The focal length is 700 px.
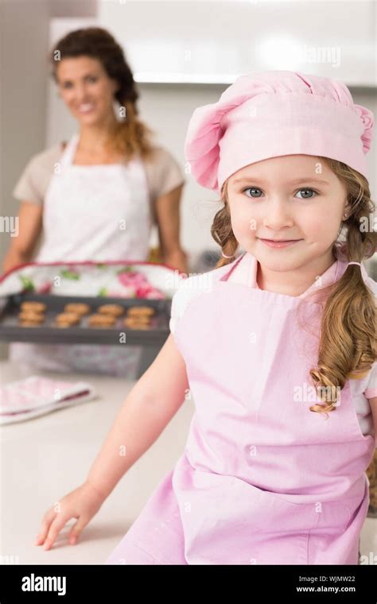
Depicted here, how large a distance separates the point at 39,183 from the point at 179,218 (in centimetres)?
37

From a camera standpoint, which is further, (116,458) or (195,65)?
(195,65)

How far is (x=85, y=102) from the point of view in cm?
170

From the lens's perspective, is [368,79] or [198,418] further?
[368,79]

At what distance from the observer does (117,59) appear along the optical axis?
1696 mm

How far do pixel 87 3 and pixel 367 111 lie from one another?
80.5 inches

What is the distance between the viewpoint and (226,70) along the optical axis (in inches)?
93.5

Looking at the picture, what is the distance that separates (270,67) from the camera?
7.83 feet

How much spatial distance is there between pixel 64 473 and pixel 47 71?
80.9 inches

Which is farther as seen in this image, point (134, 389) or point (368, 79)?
point (368, 79)

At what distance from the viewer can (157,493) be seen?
0.80 metres

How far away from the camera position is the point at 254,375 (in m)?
0.72

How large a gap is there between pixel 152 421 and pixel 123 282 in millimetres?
681

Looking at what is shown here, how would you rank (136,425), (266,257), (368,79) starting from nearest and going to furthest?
(266,257) < (136,425) < (368,79)

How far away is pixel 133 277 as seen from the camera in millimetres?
1485

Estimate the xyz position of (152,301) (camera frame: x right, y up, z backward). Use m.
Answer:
(-0.07, 0.00, -1.45)

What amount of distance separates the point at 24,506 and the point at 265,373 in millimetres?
417

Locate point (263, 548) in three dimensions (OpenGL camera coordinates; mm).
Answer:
(76, -251, -712)

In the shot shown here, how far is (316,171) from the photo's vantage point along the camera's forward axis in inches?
26.2

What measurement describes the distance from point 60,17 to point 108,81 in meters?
1.12

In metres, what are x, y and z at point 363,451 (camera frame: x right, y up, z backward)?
(0.18, -0.16, -0.73)

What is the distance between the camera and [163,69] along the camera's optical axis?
2.41 meters

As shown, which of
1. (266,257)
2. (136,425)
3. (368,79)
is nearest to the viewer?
(266,257)
